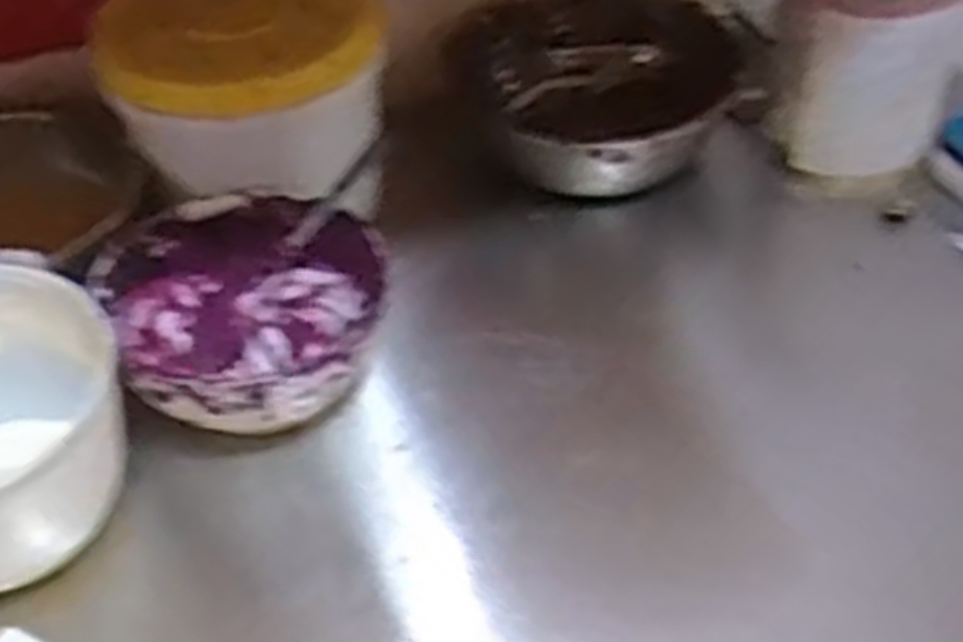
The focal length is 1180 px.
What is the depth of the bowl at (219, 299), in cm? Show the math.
Edges: (84, 281), (390, 281)
Physical size ≈ 19.4 cm
Size in pixels = 390 - 84 = 306 px
Distance = focal length * physical size / size in pixels = 1180 * 19.4 / 306 = 74.8 cm
